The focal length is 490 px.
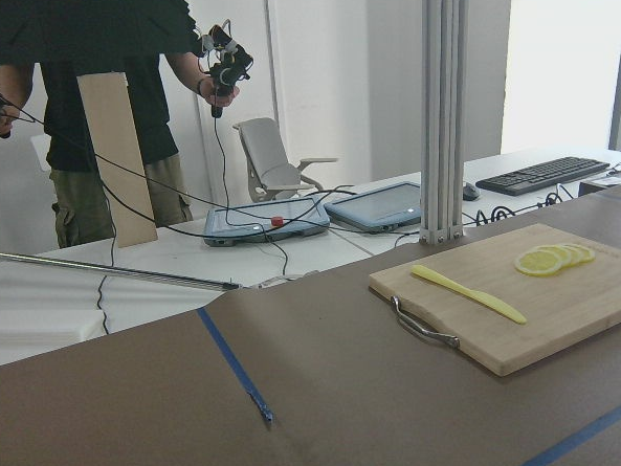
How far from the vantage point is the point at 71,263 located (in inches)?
37.04

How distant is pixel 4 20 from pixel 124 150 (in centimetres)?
32.5

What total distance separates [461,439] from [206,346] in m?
0.294

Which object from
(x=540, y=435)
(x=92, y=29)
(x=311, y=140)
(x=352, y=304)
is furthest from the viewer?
(x=311, y=140)

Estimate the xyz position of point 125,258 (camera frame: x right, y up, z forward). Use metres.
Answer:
(-0.415, -0.056, 1.100)

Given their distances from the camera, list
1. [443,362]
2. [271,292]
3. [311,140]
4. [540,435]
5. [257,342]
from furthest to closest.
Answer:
[311,140] > [271,292] > [257,342] > [443,362] > [540,435]

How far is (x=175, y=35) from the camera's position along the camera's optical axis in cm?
108.9

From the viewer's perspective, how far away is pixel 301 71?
2607mm

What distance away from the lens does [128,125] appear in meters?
1.102

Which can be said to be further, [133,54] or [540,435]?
[133,54]

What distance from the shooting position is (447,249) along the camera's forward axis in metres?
0.722

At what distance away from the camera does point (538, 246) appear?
67.0 cm

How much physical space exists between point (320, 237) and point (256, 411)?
697 millimetres

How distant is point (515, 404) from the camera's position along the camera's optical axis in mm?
428

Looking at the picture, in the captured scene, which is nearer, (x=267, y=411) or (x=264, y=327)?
(x=267, y=411)

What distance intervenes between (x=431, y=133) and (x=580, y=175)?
0.920m

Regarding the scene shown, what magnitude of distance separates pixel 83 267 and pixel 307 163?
65.18 inches

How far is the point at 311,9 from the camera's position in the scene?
2.541m

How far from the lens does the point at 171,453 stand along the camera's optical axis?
1.344 ft

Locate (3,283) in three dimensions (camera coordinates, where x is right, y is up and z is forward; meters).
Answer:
(-0.640, -0.105, 1.024)

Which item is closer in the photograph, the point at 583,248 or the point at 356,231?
the point at 583,248

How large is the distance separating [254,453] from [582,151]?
1675 mm

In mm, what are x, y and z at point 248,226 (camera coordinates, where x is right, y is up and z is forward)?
(-144, 15, 1137)
